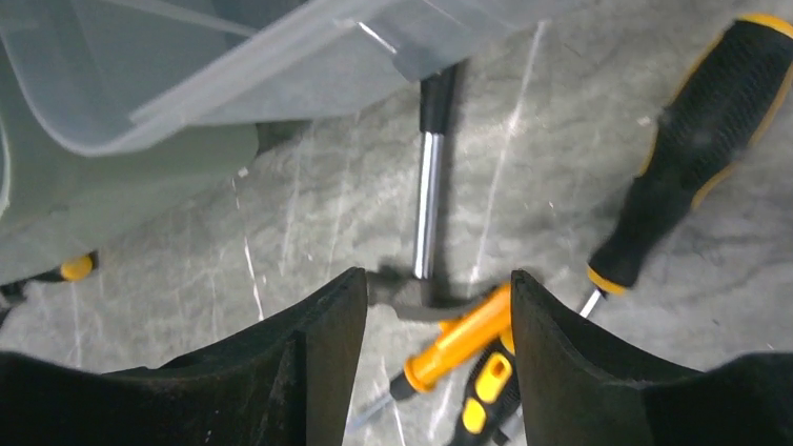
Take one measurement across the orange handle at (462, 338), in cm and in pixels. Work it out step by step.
Physical size ~ 1.7 cm
Edge pixels: (452, 324), (475, 354)
Size in the image = sqrt((475 - 452)**2 + (354 - 324)**2) = 38 px
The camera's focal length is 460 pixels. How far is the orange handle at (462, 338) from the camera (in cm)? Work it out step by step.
Distance from the camera = focal length * physical size / size in the image = 460 * 1.7 / 38 = 20.6 cm
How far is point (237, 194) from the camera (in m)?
0.253
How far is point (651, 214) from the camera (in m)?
0.160
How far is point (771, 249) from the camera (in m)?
0.167
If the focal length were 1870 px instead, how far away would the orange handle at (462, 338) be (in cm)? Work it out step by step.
Distance from the camera = focal length * physical size / size in the image = 1870 * 1.7 / 38 = 83.7 cm
